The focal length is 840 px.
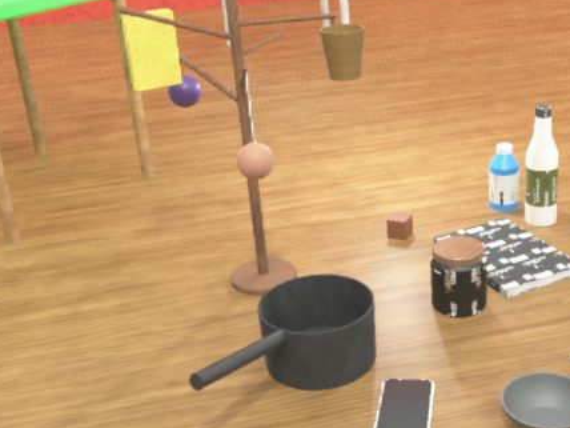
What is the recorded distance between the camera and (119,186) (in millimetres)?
2003

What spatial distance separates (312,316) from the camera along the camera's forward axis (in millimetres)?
1331

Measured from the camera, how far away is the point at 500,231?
1.55m

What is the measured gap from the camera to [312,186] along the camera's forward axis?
6.205 feet

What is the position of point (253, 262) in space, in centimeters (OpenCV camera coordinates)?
(-5.6, 8.7, 154.7)

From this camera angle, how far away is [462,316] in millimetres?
1317

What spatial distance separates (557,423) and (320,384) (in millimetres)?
327

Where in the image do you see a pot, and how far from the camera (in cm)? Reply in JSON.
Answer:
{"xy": [314, 351], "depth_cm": 116.5}

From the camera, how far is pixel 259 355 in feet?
3.68

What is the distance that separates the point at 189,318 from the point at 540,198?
689 mm

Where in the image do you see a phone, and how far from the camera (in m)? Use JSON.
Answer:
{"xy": [404, 416], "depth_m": 1.105}

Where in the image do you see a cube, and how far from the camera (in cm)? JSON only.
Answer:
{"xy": [400, 226], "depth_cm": 158.8}

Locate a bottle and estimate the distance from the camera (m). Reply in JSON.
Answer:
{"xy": [541, 172], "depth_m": 1.548}

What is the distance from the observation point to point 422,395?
114.2cm

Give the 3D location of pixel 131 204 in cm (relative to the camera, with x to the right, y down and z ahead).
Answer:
(-33.4, -2.1, 189.1)

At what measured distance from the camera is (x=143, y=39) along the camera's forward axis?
4.170 ft
